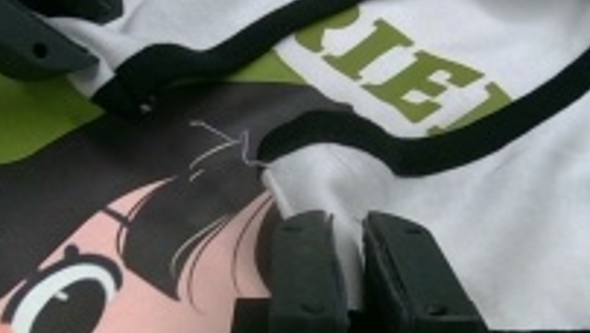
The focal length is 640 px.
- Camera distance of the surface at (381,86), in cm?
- 16.3 cm from the camera.
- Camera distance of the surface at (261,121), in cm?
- 15.0 cm from the camera.
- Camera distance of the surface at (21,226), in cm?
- 13.3 cm from the camera.
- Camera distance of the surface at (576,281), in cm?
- 11.8 cm from the camera.
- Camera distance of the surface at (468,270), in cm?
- 11.5 cm from the camera.
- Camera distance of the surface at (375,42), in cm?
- 17.3 cm from the camera.
